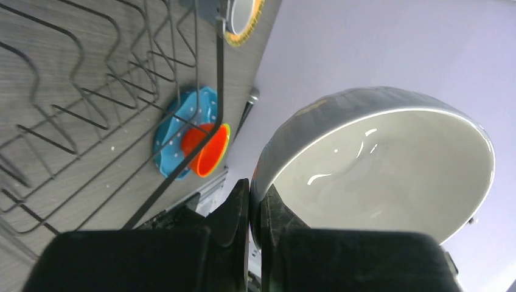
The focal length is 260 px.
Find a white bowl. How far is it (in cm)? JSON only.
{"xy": [376, 161], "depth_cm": 16.6}
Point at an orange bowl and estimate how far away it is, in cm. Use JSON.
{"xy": [221, 141], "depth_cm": 56.6}
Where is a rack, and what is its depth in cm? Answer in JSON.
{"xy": [104, 106], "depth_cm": 31.3}
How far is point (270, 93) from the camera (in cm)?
84.1
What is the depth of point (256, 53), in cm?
74.0
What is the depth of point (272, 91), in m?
0.84
